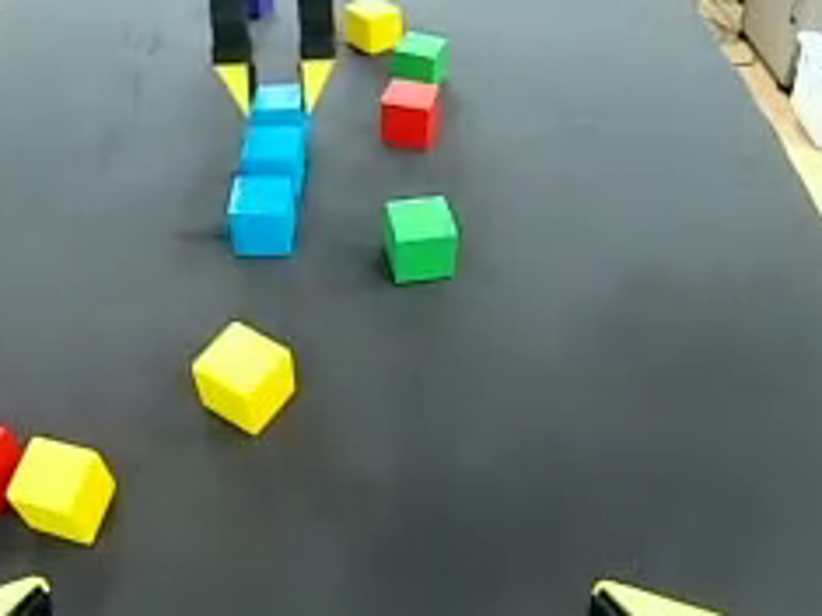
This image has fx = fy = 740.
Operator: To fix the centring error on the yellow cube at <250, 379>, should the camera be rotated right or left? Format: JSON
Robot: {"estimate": "left"}
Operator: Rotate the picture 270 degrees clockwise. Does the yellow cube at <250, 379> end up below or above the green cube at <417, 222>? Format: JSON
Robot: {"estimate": "below"}
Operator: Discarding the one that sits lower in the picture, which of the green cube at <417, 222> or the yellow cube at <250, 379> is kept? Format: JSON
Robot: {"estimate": "the green cube"}
